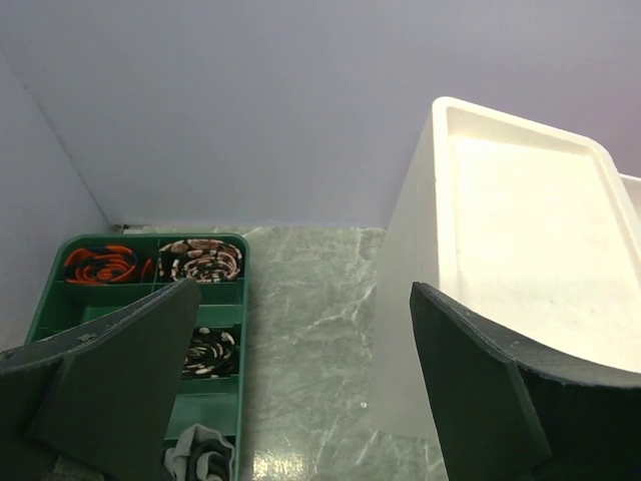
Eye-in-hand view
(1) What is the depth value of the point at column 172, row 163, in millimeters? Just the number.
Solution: 525
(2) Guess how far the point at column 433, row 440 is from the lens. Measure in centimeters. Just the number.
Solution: 46.9
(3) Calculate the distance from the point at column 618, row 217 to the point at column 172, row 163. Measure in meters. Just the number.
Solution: 0.509
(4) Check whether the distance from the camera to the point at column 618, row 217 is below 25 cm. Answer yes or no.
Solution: no
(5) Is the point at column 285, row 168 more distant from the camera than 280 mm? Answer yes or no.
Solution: yes
